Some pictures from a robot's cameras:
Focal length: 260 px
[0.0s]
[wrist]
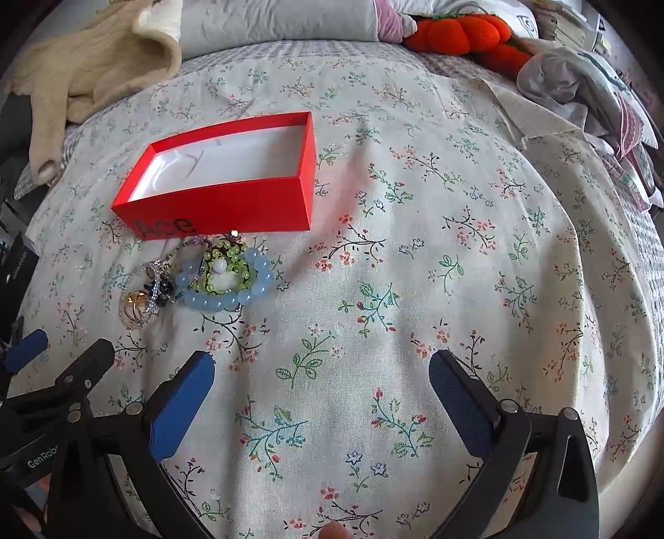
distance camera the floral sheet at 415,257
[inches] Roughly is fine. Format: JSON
{"answer_in": 8}
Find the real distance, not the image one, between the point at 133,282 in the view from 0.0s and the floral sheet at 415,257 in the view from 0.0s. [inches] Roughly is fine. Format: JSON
{"answer_in": 10}
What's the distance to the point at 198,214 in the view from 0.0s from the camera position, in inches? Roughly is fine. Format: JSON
{"answer_in": 7}
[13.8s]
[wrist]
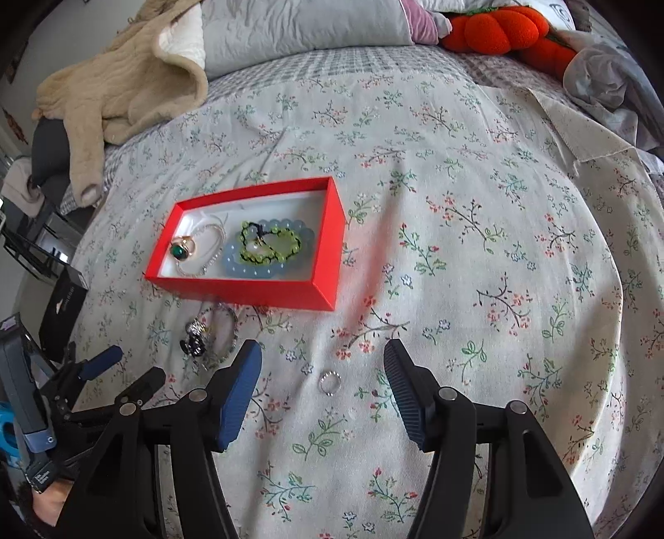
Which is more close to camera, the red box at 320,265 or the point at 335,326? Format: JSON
{"answer": "red box at 320,265"}
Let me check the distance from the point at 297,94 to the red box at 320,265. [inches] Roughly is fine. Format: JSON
{"answer_in": 14}
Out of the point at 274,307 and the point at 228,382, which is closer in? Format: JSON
{"answer": "point at 228,382"}
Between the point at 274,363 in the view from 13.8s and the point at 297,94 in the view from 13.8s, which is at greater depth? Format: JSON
{"answer": "point at 297,94 in the view from 13.8s"}
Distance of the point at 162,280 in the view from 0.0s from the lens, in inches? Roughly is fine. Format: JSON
{"answer_in": 7}
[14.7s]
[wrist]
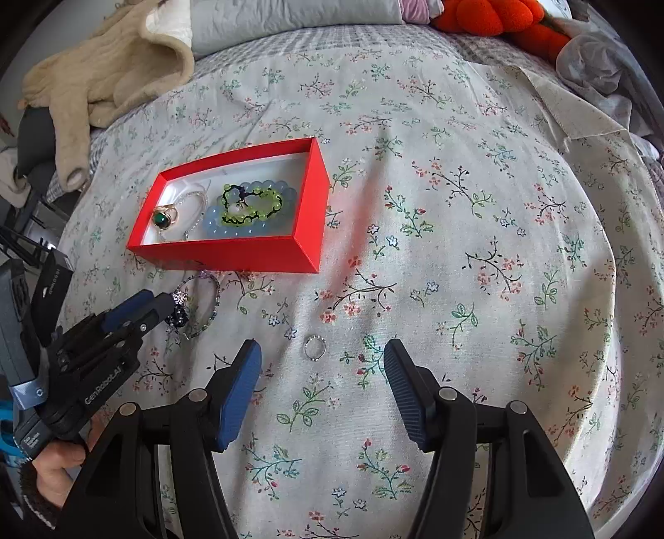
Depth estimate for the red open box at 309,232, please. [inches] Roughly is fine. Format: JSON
{"answer_in": 7}
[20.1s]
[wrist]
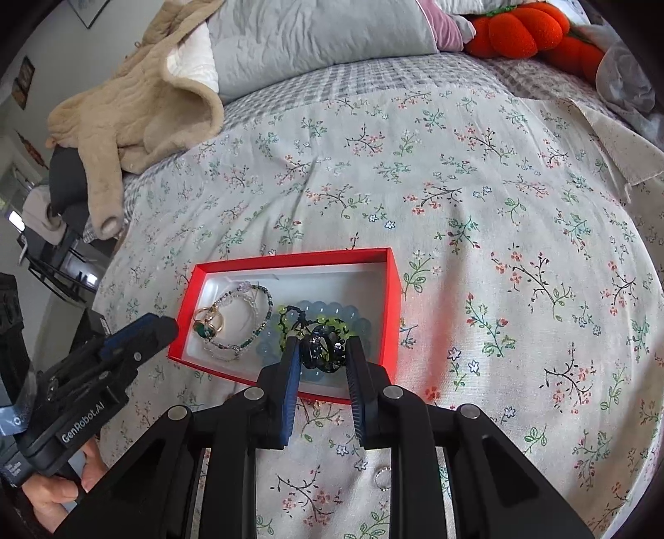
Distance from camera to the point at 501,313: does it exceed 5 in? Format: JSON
{"answer": true}
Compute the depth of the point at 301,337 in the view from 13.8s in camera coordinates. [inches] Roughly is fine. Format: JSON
{"answer_in": 8}
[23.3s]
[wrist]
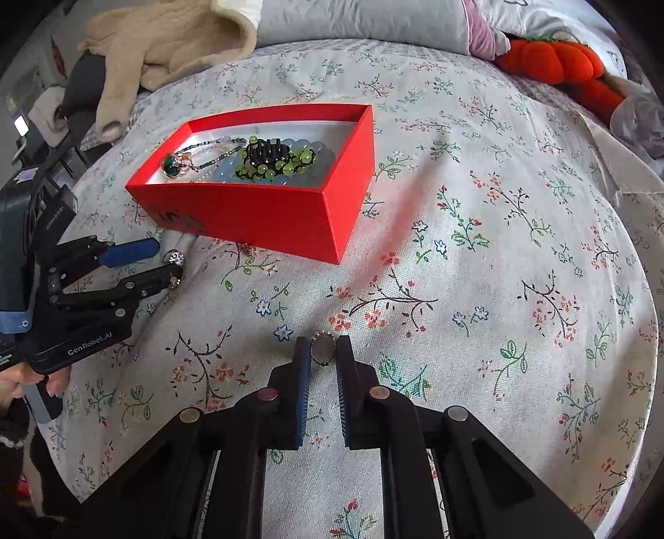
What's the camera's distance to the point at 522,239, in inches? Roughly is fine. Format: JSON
{"answer_in": 6}
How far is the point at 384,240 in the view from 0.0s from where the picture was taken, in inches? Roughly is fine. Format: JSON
{"answer_in": 8}
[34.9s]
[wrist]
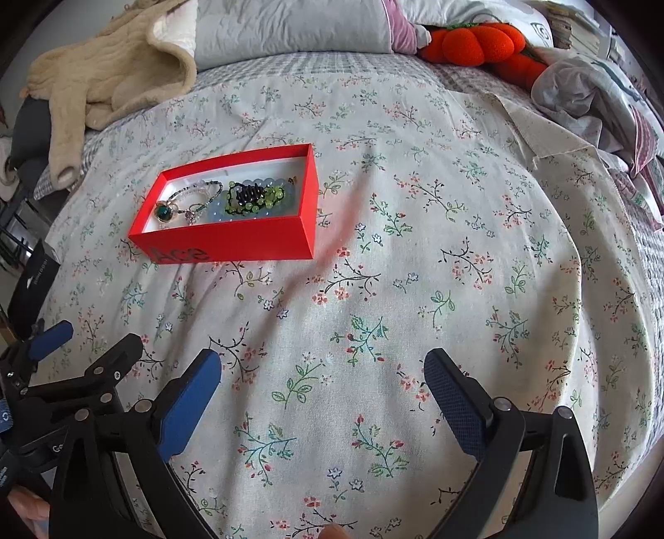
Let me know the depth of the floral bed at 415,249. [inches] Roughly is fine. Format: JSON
{"answer_in": 9}
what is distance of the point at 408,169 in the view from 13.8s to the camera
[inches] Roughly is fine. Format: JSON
{"answer_in": 10}
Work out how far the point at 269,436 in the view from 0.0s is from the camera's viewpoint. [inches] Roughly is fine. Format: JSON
{"answer_in": 5}
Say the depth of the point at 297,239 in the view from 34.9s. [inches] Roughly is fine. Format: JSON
{"answer_in": 8}
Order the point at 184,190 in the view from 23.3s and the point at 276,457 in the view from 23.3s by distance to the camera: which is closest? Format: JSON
{"answer": "point at 276,457 in the view from 23.3s"}
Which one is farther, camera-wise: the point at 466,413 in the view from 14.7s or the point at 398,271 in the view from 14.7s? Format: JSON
{"answer": "point at 398,271 in the view from 14.7s"}
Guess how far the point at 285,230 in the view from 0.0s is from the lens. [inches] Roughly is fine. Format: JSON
{"answer_in": 8}
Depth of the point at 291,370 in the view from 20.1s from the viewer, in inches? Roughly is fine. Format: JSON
{"answer_in": 4}
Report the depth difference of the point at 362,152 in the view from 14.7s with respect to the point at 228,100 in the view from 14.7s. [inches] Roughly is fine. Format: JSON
{"answer_in": -4}
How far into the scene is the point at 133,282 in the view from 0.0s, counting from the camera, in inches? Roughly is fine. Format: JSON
{"answer_in": 8}
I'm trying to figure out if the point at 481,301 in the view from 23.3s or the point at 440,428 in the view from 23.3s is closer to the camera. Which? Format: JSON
{"answer": "point at 440,428 in the view from 23.3s"}
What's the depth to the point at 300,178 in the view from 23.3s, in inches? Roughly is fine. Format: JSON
{"answer_in": 5}
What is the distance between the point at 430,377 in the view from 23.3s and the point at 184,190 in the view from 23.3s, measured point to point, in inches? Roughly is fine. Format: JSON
{"answer_in": 7}
